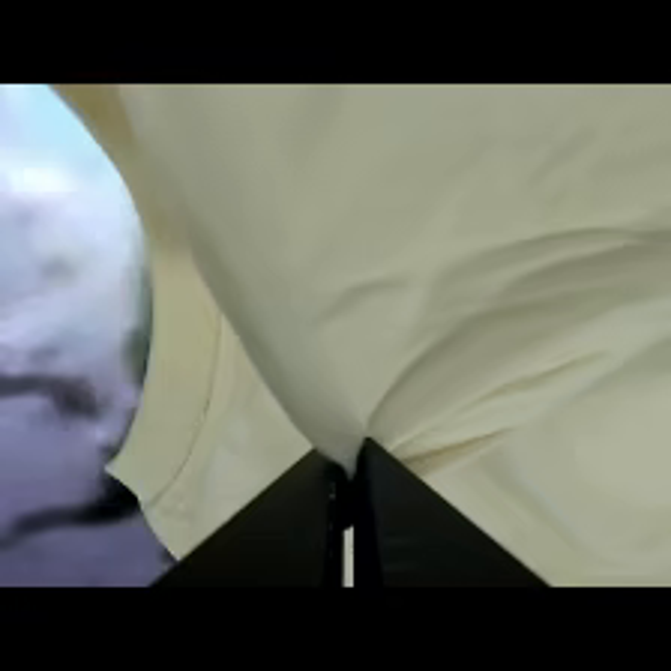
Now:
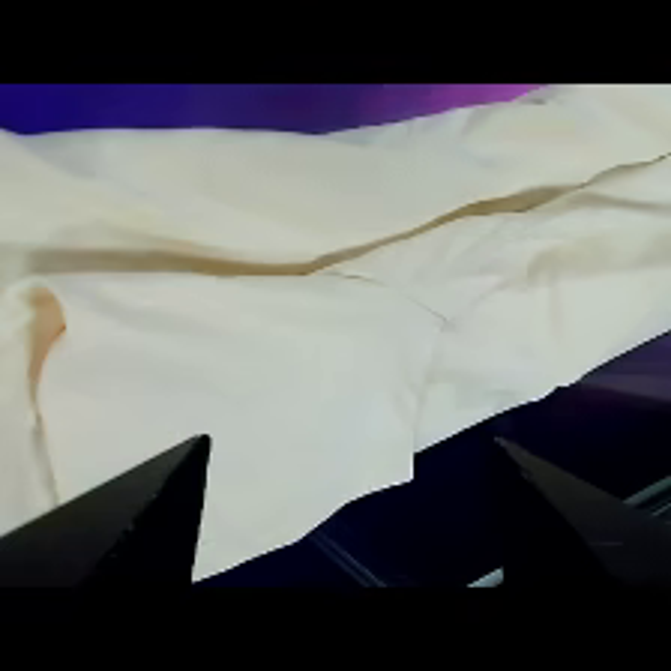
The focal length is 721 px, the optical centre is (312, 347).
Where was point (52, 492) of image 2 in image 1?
[296, 365]
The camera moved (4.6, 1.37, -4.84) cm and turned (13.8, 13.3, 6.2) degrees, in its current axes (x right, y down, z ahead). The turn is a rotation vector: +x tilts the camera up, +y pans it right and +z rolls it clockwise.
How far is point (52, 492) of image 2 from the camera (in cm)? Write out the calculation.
Same point in image 1: (296, 365)
Lens distortion: small
Corrected for the turn = (296, 365) rotated by (-13.8, -13.3, -6.2) degrees = (132, 559)
Parallax in x = 132 - 52 = 80 px
Pixels from centre = 132 - 312 = -180 px
Depth = (focal length * move right - pixels from centre * move ahead) / parallax = (721 * 4.6 - (-180) * (-4.84)) / 80 = (3316.6 - 871.2) / 80 = 2445.4 / 80 = 30.6 cm
